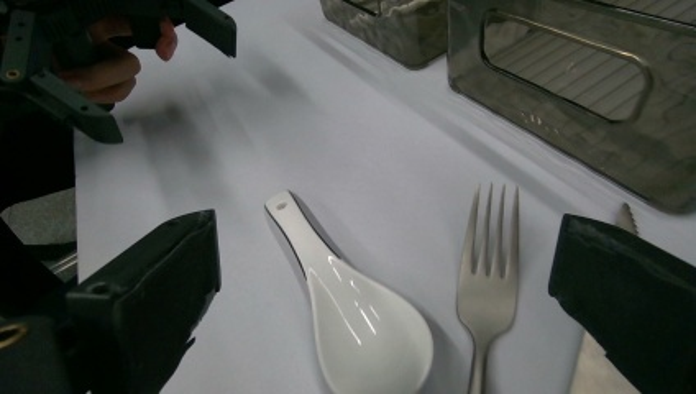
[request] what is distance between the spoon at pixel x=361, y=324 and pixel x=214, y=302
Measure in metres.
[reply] 0.084 m
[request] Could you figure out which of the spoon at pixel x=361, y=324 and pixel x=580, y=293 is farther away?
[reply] The spoon at pixel x=361, y=324
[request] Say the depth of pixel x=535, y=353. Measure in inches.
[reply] 5.3 in
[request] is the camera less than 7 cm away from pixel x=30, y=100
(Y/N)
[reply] N
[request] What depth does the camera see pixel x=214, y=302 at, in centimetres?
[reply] 18.3 cm
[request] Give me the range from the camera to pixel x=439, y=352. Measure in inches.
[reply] 5.6 in
